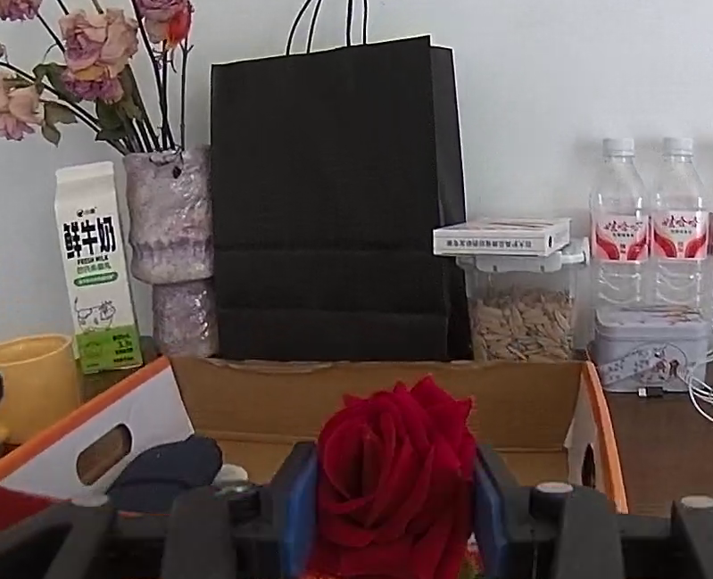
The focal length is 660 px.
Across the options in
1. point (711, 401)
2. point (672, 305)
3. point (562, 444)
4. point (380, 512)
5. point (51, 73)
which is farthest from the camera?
point (51, 73)

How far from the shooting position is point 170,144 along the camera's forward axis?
2.280 ft

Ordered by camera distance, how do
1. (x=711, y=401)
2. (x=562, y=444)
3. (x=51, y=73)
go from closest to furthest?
(x=562, y=444) < (x=711, y=401) < (x=51, y=73)

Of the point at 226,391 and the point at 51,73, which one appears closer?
the point at 226,391

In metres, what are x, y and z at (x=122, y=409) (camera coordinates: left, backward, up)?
(0.168, -0.449, -0.085)

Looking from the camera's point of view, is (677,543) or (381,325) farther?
(381,325)

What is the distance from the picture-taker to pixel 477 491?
0.114m

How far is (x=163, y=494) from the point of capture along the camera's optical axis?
0.364 metres

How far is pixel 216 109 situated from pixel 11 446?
39.6 centimetres

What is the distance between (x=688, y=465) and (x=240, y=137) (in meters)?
0.521

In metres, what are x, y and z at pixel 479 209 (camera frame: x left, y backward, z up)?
(-0.133, -0.708, 0.087)

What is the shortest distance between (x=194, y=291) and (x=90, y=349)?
13.9 centimetres

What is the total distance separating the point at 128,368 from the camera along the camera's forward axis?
73.1 cm

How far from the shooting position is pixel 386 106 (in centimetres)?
60.7

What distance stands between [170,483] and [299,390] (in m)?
0.145

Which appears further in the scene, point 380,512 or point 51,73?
point 51,73

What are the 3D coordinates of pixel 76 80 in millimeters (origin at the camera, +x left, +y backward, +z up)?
(287, -611, 212)

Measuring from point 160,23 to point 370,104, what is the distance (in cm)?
22.5

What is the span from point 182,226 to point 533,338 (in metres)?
0.388

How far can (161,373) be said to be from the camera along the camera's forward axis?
50.5cm

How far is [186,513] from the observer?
0.281 ft

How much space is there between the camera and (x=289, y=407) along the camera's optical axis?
0.504 meters

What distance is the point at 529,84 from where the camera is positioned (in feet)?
2.170
